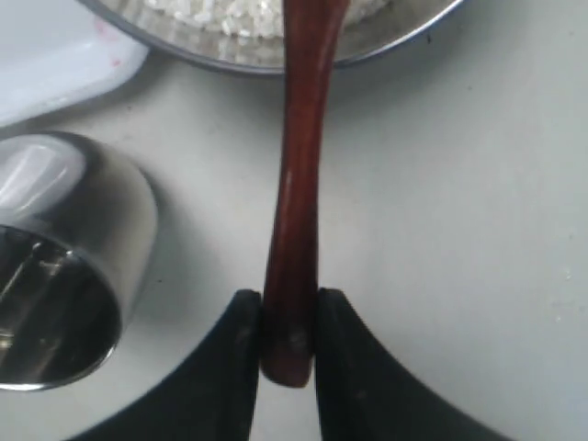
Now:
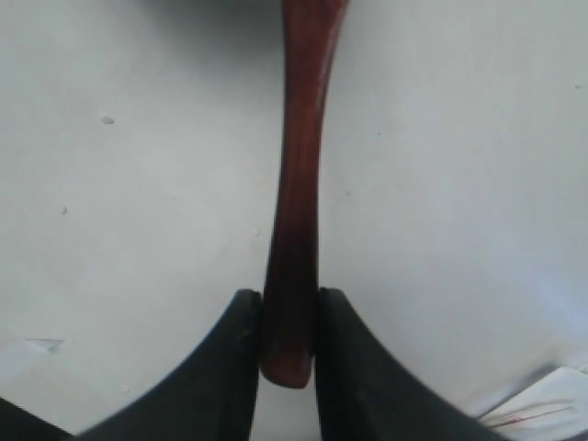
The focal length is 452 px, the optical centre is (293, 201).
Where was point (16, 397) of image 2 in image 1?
out of view
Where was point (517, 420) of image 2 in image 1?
out of view
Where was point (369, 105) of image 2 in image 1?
hidden
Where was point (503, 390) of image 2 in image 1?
out of view
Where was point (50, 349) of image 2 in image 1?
out of view
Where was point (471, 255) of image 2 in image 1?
out of view
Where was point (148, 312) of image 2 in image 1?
out of view
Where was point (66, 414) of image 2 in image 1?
out of view
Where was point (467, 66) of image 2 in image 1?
hidden
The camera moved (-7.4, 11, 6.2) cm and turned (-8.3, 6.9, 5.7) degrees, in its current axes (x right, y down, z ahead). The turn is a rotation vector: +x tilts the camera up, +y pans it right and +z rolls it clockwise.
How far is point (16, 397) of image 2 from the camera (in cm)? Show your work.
Match in image 1: out of view, so can't triangulate
Estimated depth ≈ 27.5 cm
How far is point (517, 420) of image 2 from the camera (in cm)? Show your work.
Match in image 1: out of view, so can't triangulate
Estimated depth ≈ 43.2 cm
